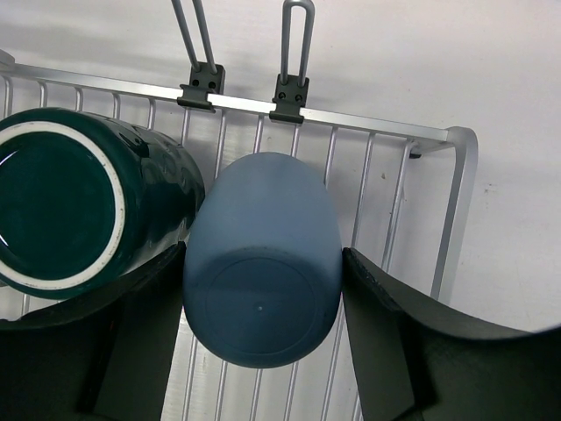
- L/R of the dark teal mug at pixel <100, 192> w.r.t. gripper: left
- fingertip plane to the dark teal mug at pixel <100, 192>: 1.1 cm
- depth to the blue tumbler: 11.3 cm
